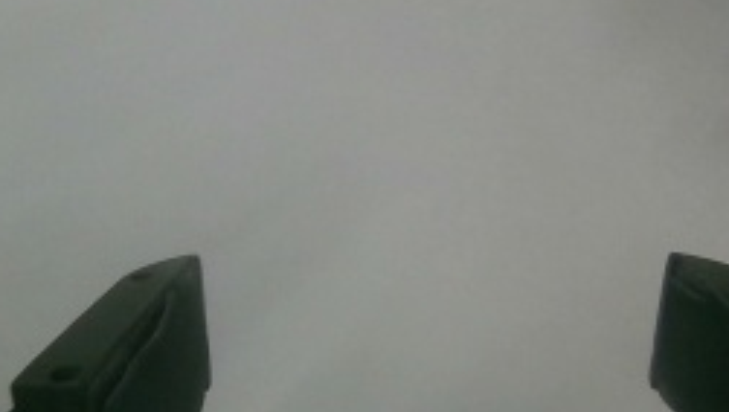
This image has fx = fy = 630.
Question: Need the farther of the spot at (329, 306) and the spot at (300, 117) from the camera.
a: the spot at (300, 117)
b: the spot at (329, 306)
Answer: a

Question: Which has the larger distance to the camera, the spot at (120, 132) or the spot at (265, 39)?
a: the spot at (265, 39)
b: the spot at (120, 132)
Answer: a

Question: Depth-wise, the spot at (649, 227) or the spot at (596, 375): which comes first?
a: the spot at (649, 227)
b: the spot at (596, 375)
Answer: b

